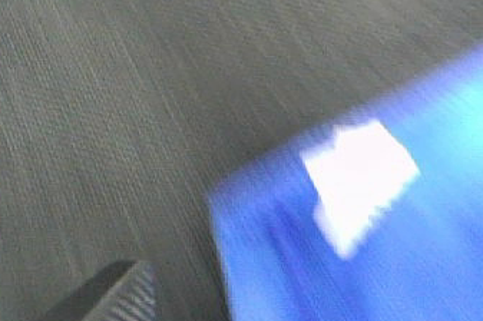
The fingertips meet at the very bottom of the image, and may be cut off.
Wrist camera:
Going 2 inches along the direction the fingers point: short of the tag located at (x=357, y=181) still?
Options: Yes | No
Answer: Yes
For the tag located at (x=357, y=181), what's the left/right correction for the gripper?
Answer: Right by 0.2 inches.
